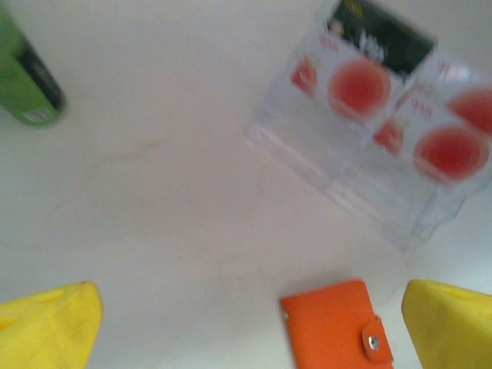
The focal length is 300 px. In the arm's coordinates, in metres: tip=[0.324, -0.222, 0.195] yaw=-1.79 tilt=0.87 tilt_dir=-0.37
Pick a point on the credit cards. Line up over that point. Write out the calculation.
Credit cards: at (382, 83)
Spot straight below the gripper: (217, 309)
Gap right in the image ≈ 0.131 m
Gap up in the image ≈ 0.176 m
Image right, in the arm's axes = (cos(yaw), sin(yaw)) = (cos(-1.79), sin(-1.79)) = (-0.217, -0.976)
Image up, in the arm's axes = (-sin(yaw), cos(yaw)) = (0.976, -0.217)
Move = gap right × image right + gap up × image up = 0.131 × (-0.217, -0.976) + 0.176 × (0.976, -0.217) = (0.143, -0.166) m
Goal = tip + move = (0.324, -0.222) + (0.143, -0.166) = (0.467, -0.388) m
Length of the move = √(0.143² + (-0.166)²) = 0.219 m
Lined up to begin with (within 0.02 m)? 0.219 ≥ 0.02, so no
